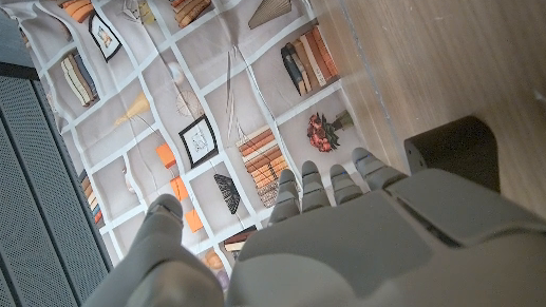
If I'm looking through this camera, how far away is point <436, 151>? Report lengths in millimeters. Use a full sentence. Point <436, 151> has a depth from the camera of 136 mm.
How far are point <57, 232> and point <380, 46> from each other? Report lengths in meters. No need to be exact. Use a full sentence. The actual distance between point <57, 232> and point <380, 46> is close to 1.67 m.
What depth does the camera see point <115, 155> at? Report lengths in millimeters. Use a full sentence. The camera sees point <115, 155> at a depth of 730 mm.
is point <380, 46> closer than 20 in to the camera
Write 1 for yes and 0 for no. 1
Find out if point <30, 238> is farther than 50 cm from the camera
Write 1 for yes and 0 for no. 1
